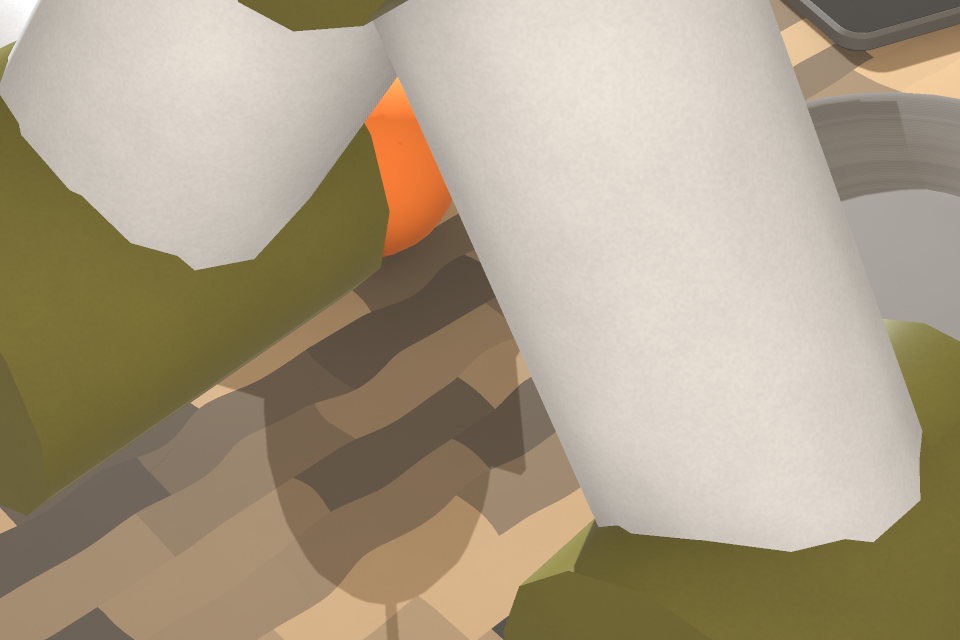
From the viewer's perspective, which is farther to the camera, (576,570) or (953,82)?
(953,82)

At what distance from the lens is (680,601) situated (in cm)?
26.0

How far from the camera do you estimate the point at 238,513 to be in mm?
446

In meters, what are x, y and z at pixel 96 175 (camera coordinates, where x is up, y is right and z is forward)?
(0.025, -0.067, 0.279)

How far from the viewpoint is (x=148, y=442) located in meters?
0.47

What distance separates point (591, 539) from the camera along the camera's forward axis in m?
0.29

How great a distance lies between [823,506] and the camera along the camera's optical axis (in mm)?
266

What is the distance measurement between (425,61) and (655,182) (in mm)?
41

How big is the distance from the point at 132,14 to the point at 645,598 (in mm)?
128

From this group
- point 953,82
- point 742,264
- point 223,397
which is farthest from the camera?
point 953,82

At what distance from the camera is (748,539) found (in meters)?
0.27

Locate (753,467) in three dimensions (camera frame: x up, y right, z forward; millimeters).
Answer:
(-24, 45, 262)

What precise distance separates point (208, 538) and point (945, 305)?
0.778ft

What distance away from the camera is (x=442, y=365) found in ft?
1.60

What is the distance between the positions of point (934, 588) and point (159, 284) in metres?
0.15

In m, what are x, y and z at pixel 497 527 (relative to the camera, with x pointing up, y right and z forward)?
(-0.057, 0.005, 0.440)

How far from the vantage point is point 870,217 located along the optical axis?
53.1 cm

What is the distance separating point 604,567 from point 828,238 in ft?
0.22

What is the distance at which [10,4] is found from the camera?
0.33 m

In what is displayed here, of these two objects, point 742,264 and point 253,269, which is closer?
point 742,264

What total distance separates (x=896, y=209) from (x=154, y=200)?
1.054 feet

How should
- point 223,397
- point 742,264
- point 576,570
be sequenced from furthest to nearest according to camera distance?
point 223,397, point 576,570, point 742,264

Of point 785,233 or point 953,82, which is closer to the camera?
point 785,233
